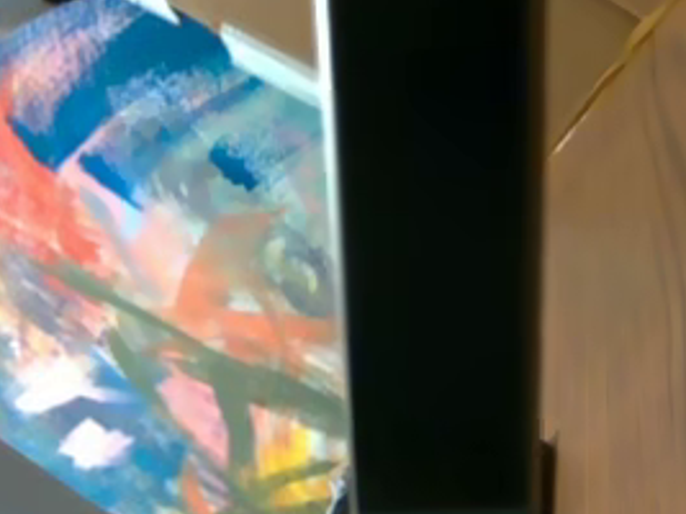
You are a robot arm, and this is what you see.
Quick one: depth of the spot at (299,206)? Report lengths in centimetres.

94.0

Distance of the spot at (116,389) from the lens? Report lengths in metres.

1.239

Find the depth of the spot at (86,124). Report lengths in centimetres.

94.3

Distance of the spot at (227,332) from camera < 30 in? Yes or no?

No

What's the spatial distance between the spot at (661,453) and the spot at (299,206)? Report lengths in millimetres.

596

